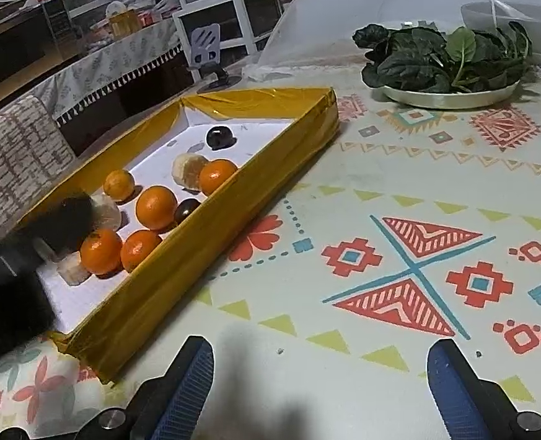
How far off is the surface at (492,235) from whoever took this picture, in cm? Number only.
20.5
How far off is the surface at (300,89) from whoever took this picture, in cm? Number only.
37.2
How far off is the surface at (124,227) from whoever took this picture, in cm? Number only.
33.1
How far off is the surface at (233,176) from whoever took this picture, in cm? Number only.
25.6
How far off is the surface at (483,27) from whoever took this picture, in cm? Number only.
37.3
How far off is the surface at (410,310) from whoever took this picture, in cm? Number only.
18.3
